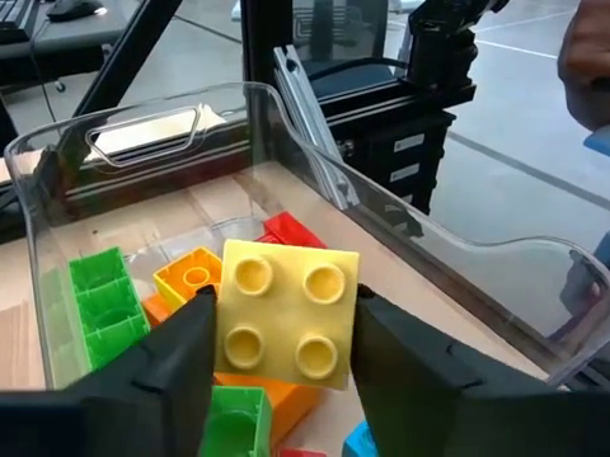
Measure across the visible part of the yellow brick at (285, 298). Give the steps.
Real size ≈ 3.2 cm
Opposite edges: (277, 378), (292, 245)
Size in the image = sqrt((292 - 277)^2 + (378 - 245)^2) = 134 px
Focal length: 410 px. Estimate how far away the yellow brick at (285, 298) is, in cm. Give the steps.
Distance = focal length * real size / size in the image = 410 * 3.2 / 134 = 9.8 cm
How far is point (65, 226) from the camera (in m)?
0.345
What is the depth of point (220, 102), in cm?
33.9
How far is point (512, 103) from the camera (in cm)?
237.9
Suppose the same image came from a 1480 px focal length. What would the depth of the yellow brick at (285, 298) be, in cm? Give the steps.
Distance = focal length * real size / size in the image = 1480 * 3.2 / 134 = 35.3 cm
